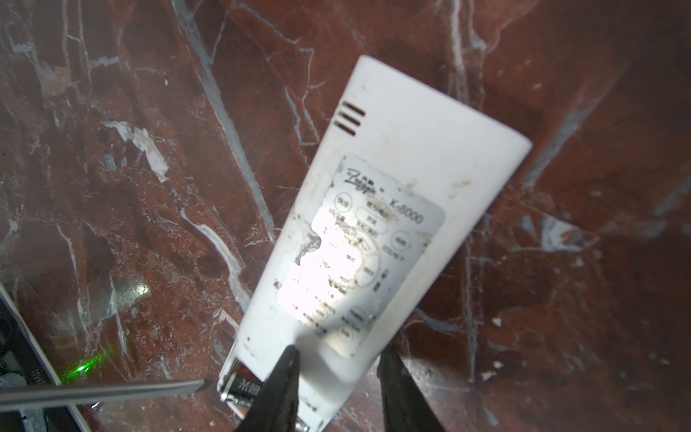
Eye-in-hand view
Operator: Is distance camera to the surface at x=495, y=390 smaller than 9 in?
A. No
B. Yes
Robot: B
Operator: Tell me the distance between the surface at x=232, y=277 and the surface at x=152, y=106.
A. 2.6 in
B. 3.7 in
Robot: B
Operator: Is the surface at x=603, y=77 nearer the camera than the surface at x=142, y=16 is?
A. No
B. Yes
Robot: B
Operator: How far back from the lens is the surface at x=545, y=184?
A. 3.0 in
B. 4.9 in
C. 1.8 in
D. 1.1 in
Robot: A
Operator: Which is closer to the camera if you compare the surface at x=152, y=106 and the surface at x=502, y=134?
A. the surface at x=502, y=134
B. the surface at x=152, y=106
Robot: A
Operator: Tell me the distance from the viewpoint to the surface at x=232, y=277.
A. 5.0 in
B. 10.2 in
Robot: A
